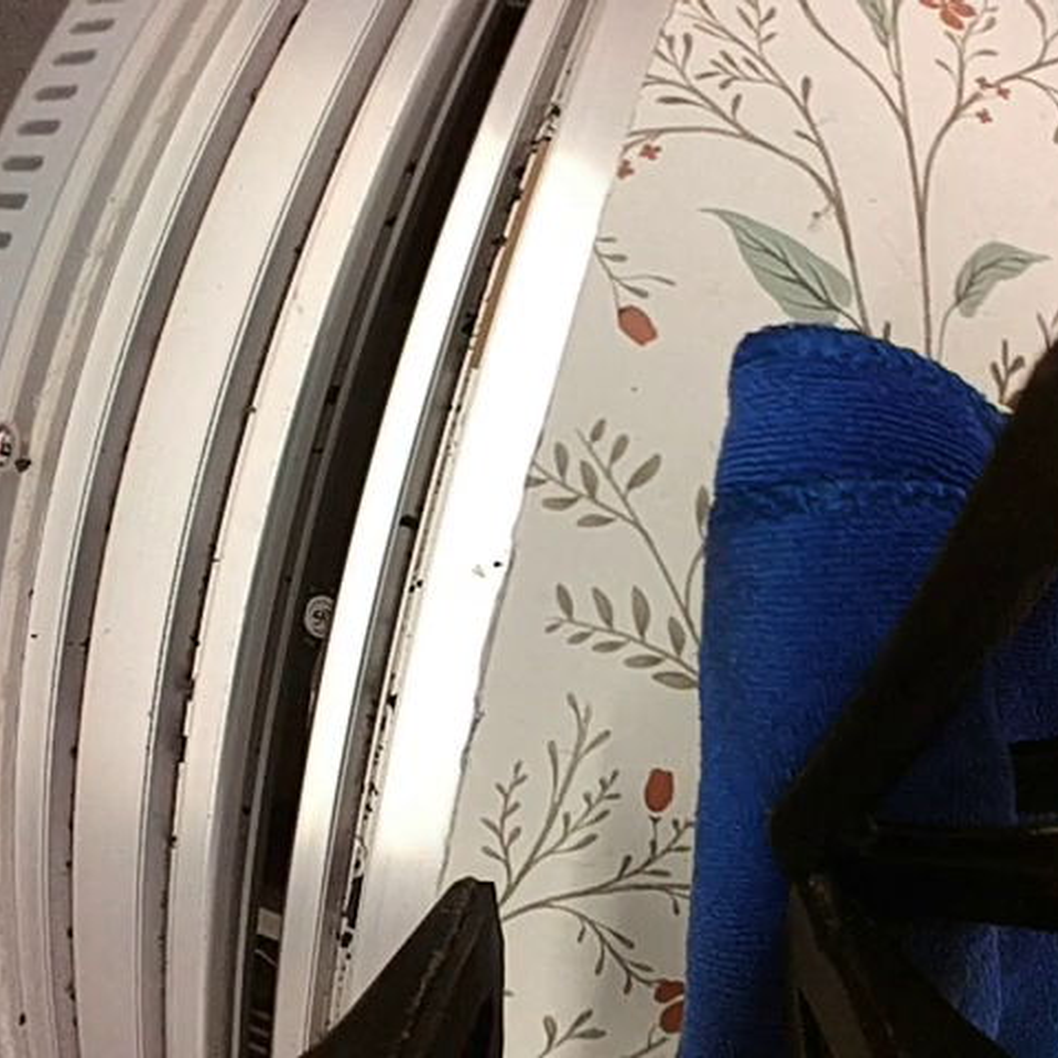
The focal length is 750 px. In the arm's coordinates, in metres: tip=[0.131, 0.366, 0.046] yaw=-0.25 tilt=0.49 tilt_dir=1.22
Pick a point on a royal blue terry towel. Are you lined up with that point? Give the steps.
Royal blue terry towel: pixel (858, 446)
Spot straight below the gripper: (631, 814)
Offset right in the image ~ 0.031 m
Offset up in the image ~ 0.062 m
Image right, in the arm's axes = (cos(yaw), sin(yaw)) = (cos(-0.25), sin(-0.25)) = (0.969, -0.247)
Image up, in the arm's axes = (-sin(yaw), cos(yaw)) = (0.247, 0.969)
Move = offset right * image right + offset up * image up = 0.031 * (0.969, -0.247) + 0.062 * (0.247, 0.969) = (0.045, 0.052) m
Target = tip + move = (0.131, 0.366) + (0.045, 0.052) = (0.176, 0.418) m
Distance to move = sqrt(0.045**2 + 0.052**2) = 0.069 m
Lined up (within 0.02 m)? 0.069 >= 0.02, so no
